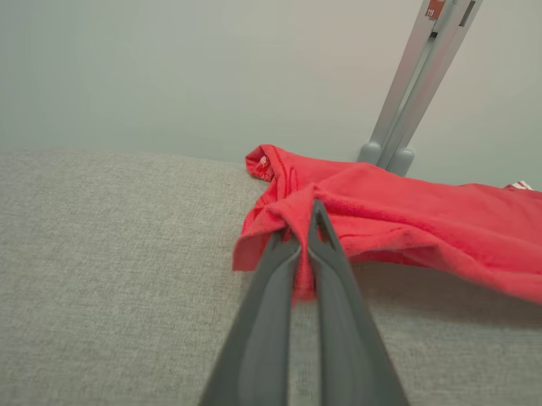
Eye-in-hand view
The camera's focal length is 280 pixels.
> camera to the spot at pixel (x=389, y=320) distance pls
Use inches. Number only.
6.4
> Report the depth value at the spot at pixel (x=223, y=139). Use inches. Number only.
22.2
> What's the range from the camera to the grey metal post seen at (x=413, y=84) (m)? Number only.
0.437
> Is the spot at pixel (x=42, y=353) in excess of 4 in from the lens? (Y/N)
Y
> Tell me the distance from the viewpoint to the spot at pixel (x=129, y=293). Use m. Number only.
0.164
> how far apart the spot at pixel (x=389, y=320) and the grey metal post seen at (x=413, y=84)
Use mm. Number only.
421
